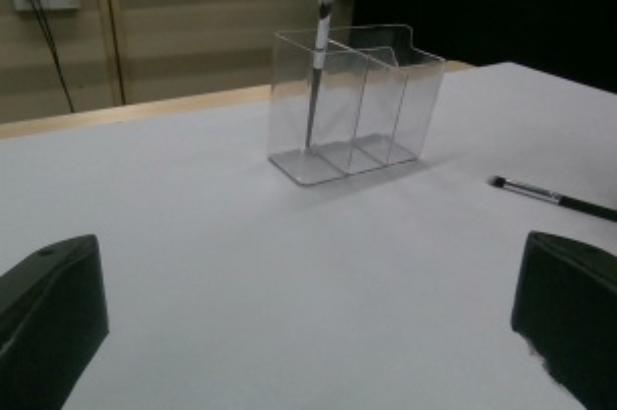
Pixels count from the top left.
**The holder — how wide is it in reality (cm)? Just the number.**
13.2

